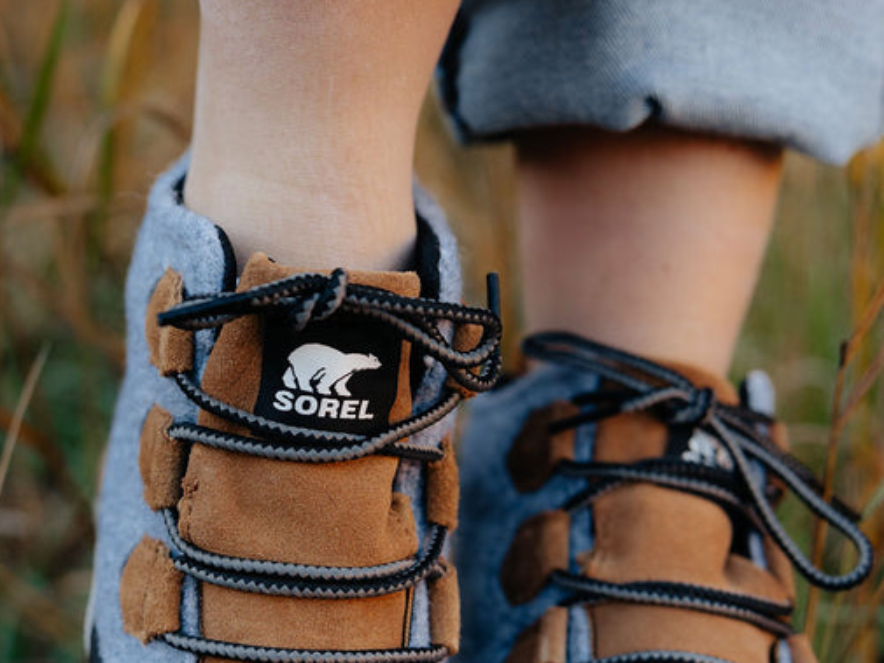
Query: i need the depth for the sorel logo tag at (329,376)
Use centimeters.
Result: About 45.0 centimeters.
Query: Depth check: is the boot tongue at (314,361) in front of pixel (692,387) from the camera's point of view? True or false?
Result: true
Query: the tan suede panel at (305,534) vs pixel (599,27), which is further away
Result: Pixel (599,27) is more distant.
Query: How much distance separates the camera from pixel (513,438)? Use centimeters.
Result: I'd say 56.0 centimeters.
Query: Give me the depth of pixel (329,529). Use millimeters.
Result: Roughly 449 millimeters.
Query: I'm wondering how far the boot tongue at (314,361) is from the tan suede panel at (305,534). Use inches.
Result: Roughly 1.8 inches.
